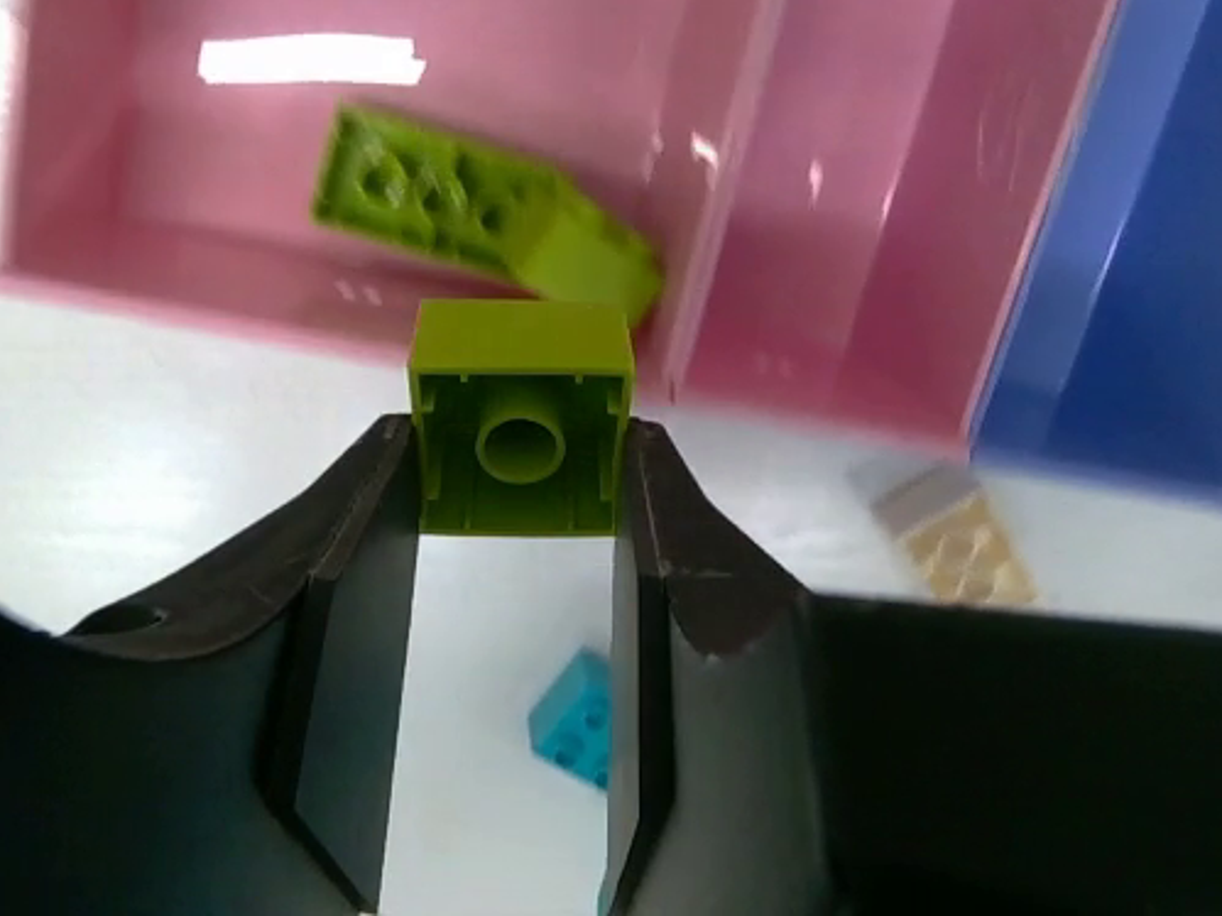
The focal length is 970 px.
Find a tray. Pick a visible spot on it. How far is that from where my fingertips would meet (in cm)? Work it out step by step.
Where the fingertips would meet: at (499, 445), depth ≈ 14.9 cm
Tray: at (797, 69), depth ≈ 26.9 cm
Ahead = object depth − fingertip depth = 26.9 − 14.9 = 12.0 cm
Right of the fingertips ≈ 7.8 cm
Down from the fingertips ≈ -9.1 cm
Total distance = √(ahead² + right² + down²) = √(12.0² + 7.8² + (-9.1)²) = 17.0 cm
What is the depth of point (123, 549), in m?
0.294
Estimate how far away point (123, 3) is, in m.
0.237
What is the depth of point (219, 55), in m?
0.255
